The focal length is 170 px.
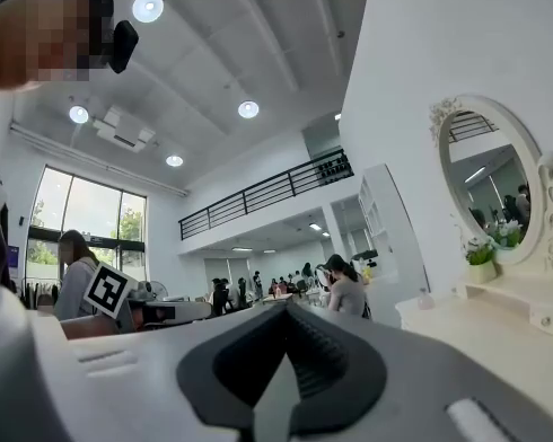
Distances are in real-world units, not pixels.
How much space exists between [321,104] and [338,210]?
3315mm

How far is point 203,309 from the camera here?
23.7 centimetres

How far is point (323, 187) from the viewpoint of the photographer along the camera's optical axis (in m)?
4.13

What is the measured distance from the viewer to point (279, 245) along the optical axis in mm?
6627

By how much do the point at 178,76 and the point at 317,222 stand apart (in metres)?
5.80

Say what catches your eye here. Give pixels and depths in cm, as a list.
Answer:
- bottle (422, 300): 63.4 cm

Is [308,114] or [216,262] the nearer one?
[308,114]

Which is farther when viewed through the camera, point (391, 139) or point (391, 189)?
point (391, 189)

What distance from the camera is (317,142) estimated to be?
5141 millimetres

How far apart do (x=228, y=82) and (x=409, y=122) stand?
4.92m

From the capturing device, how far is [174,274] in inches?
215.14

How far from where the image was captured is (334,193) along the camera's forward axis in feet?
13.06

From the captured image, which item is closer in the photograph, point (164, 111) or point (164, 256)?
point (164, 111)

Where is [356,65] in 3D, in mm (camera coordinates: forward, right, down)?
(1129, 708, -1424)

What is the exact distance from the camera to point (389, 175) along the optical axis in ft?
4.95

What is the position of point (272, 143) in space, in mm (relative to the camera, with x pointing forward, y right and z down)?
(5243, -145, -2515)

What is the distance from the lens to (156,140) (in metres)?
4.81

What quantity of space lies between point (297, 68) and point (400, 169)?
15.690 feet
